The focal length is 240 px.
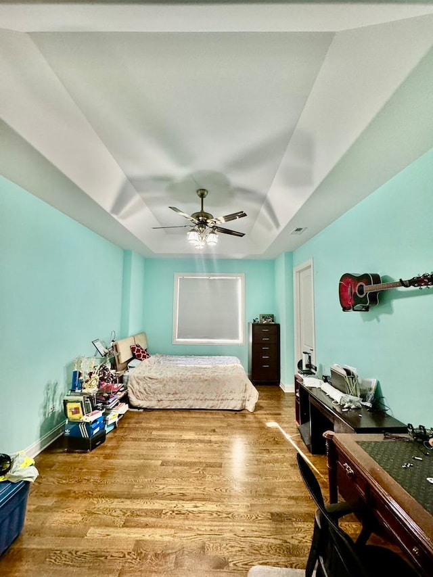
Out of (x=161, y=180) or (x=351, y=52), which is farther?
(x=161, y=180)

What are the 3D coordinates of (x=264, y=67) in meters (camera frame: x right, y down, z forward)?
(0.29, -1.36, 1.46)

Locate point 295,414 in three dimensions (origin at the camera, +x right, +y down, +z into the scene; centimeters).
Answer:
(102, 162, 303)

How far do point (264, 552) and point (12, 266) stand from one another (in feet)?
9.57

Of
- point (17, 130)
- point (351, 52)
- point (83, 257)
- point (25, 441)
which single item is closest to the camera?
point (351, 52)

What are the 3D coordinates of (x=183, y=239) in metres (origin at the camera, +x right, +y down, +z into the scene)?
(-0.69, -1.00, 4.84)

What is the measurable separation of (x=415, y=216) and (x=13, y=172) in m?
3.27

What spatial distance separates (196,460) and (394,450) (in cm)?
173

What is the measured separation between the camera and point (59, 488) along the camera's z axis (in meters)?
1.96

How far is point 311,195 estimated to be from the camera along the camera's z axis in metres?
2.34

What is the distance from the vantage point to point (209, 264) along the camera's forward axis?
5.43 metres

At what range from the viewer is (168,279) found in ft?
17.8

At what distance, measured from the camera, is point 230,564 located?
1390 mm

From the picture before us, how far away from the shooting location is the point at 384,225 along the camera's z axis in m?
2.10

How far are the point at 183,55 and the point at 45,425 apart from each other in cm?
351

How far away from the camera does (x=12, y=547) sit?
4.86 feet

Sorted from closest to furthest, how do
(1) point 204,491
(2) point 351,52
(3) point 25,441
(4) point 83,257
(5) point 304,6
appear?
(5) point 304,6, (2) point 351,52, (1) point 204,491, (3) point 25,441, (4) point 83,257

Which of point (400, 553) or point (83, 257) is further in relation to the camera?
point (83, 257)

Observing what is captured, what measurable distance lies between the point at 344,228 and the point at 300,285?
67.7 inches

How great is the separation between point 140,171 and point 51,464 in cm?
309

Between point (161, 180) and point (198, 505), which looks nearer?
point (198, 505)

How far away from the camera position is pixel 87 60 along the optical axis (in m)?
1.42

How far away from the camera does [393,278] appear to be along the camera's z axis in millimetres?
1989
